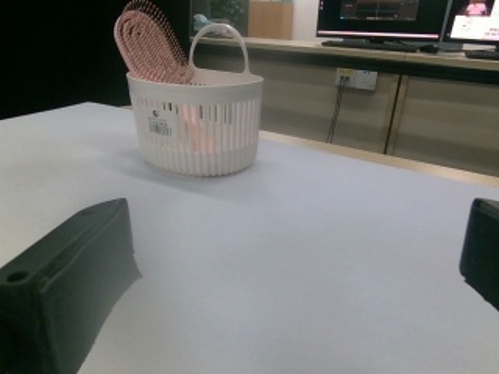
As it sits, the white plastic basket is 9.9 cm tall.
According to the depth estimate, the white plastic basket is 34.7 cm from the camera.
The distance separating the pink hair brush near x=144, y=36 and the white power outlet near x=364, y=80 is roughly 121.1 cm.
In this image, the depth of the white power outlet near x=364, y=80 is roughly 143.2 cm.
